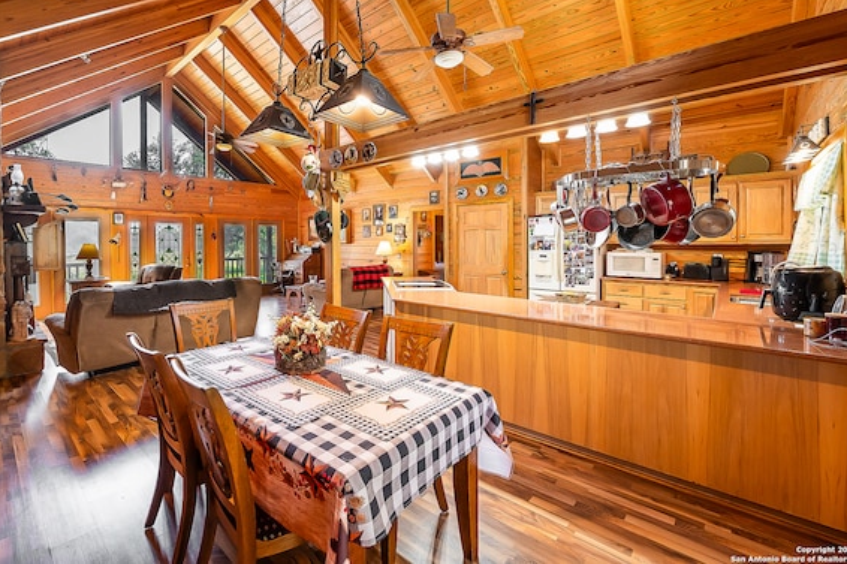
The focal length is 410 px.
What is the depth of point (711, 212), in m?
2.531
